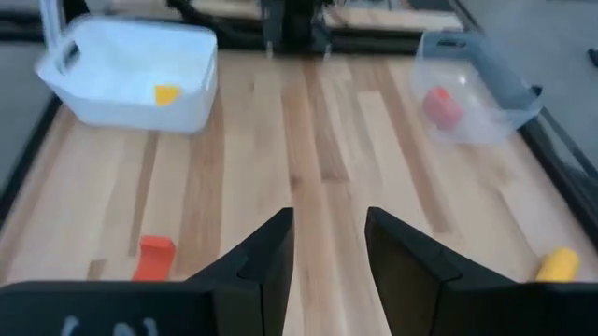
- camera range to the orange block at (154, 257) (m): 0.31
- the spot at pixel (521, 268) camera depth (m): 0.37
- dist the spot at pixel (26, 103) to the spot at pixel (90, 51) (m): 0.12
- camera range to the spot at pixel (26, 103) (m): 0.43
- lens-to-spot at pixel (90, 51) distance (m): 0.43
